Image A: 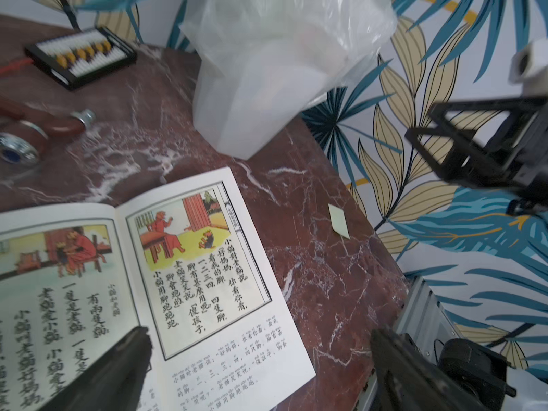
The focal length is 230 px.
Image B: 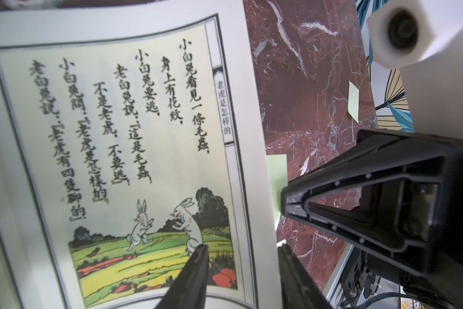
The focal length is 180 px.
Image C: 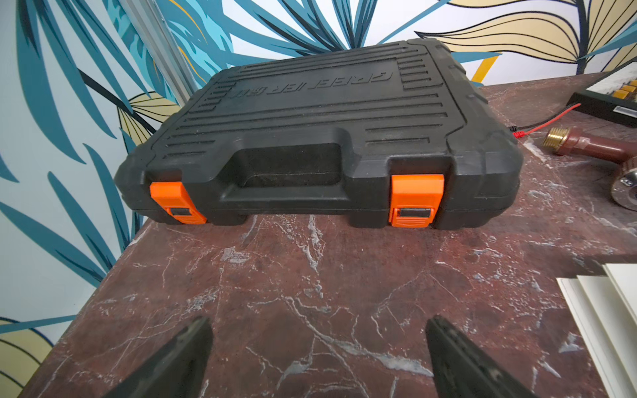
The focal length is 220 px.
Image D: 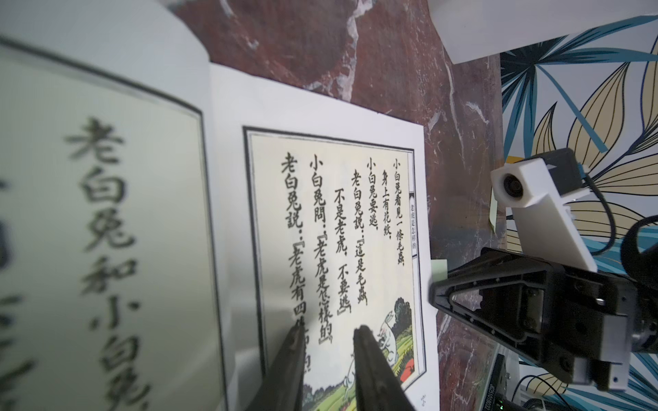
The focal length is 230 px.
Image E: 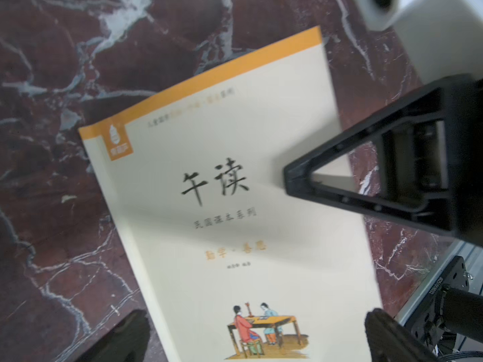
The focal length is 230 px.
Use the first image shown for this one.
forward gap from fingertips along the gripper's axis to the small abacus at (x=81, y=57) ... 341 millimetres
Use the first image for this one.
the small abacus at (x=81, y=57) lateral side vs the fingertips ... left
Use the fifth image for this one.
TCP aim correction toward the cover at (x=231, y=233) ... left 16 millimetres, up 0 millimetres
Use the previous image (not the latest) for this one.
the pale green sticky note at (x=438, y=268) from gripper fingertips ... 137 millimetres
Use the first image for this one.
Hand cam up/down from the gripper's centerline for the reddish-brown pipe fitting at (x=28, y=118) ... up
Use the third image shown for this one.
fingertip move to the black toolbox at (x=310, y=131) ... left 7 millimetres, up 46 millimetres, forward 150 millimetres
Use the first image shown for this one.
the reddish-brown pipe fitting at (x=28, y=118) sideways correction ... left 266 millimetres
